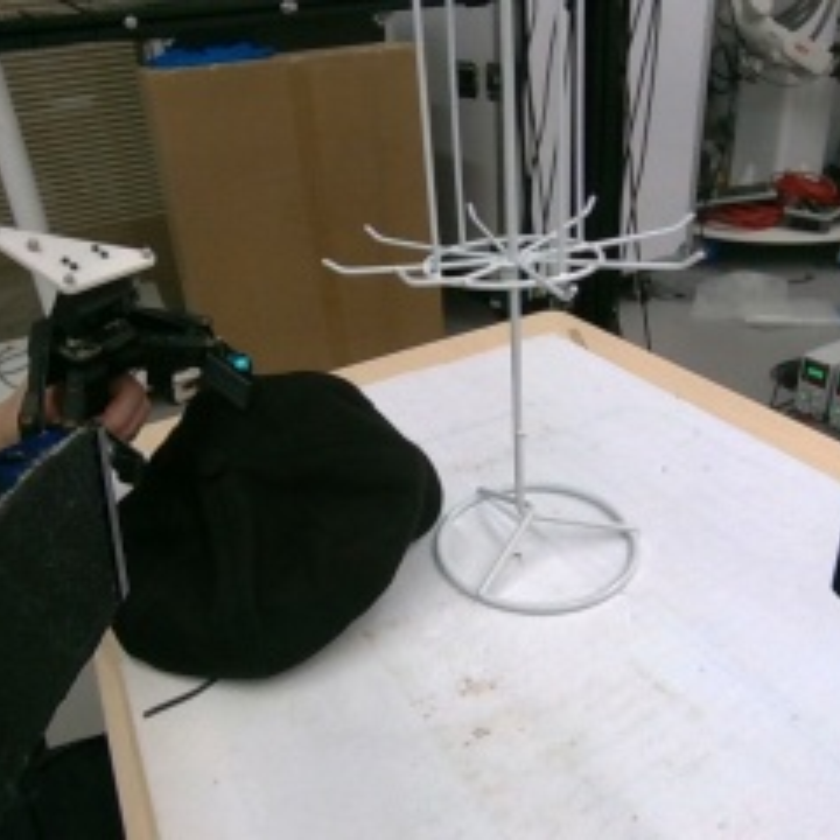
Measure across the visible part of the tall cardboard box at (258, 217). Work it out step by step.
True span ≈ 70.7 cm
Edge pixels: (168, 229), (422, 197)
Span in pixels = √((422 - 168)² + (229 - 197)²) = 256 px
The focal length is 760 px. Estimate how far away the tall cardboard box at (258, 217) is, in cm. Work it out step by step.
Distance from the camera = focal length × true span / span in pixels = 760 × 70.7 / 256 = 209.9 cm
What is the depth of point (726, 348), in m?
2.38
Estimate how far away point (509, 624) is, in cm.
46.0
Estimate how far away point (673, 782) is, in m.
0.36
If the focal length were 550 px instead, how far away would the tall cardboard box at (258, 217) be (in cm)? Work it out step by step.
Distance from the camera = focal length × true span / span in pixels = 550 × 70.7 / 256 = 151.9 cm
